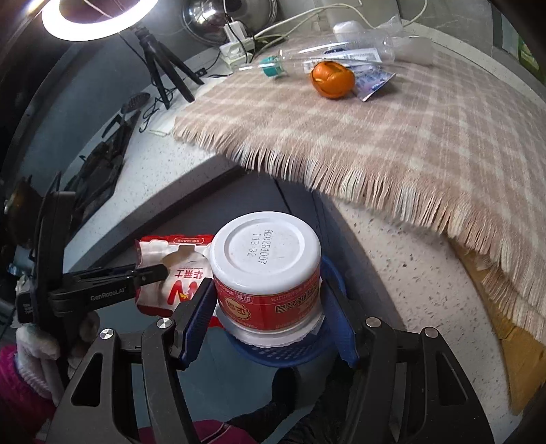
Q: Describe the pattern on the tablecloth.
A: Beige and white checks
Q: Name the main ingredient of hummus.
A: Chickpeas
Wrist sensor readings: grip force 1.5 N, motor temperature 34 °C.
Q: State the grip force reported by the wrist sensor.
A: The grip force is 1.5 N.
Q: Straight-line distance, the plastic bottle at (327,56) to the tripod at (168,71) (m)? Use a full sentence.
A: distance from the plastic bottle at (327,56) to the tripod at (168,71) is roughly 0.285 meters
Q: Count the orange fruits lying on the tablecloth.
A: There is one orange fruit on the tablecloth.
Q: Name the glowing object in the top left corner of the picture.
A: A ring light
